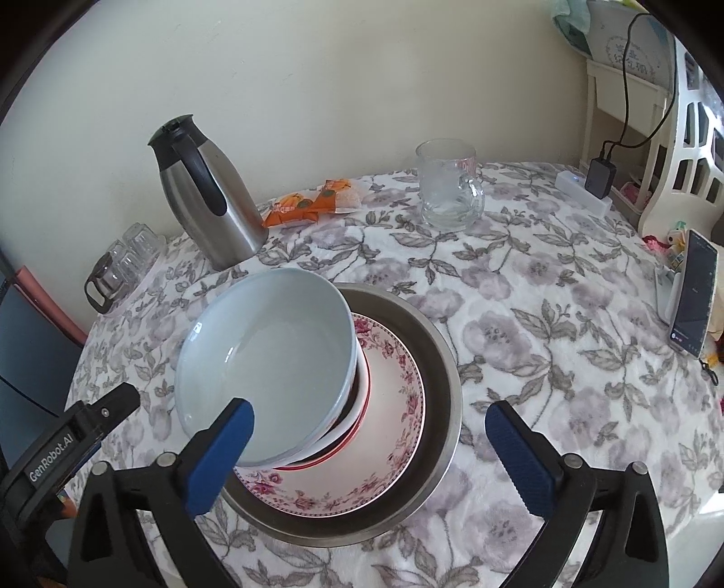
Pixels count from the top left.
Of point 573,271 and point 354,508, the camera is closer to point 354,508.
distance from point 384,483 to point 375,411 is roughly 6.8 cm
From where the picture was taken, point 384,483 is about 17.0 cm away.
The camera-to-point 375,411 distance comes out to 22.7 cm.
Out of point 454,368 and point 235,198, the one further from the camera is point 235,198.
